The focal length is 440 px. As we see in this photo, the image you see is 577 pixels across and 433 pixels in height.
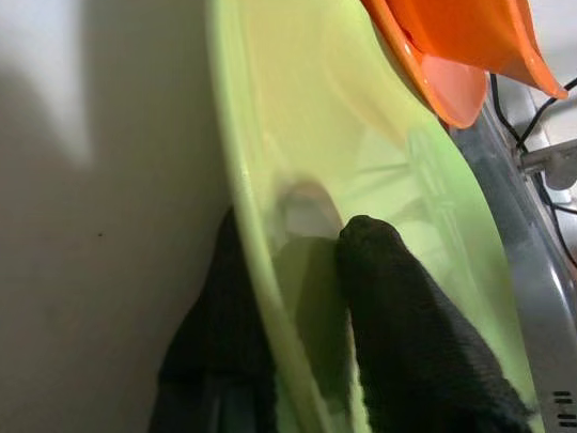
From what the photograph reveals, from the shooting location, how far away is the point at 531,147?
1.828ft

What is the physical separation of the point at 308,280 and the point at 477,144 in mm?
435

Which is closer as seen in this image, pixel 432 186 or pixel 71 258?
pixel 71 258

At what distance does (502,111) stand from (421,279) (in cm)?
52.8

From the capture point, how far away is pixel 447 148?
0.23 meters

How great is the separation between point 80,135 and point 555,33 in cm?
53.4

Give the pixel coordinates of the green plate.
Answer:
(354, 167)

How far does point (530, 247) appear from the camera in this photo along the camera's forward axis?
0.58 meters

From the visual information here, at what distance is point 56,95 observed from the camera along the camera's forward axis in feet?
0.25

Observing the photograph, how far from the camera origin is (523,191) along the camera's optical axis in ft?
1.75

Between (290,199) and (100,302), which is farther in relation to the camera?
(290,199)

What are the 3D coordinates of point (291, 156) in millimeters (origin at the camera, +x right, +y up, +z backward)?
(1, 14, -104)

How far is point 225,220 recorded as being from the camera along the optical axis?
0.242 ft

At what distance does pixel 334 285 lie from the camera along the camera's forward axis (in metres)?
0.09

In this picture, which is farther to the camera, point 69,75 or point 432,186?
point 432,186

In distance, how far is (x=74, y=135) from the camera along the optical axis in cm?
7.7

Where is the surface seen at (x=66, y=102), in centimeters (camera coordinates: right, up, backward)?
(-4.1, 2.1, -7.8)

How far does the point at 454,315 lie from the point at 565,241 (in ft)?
2.47
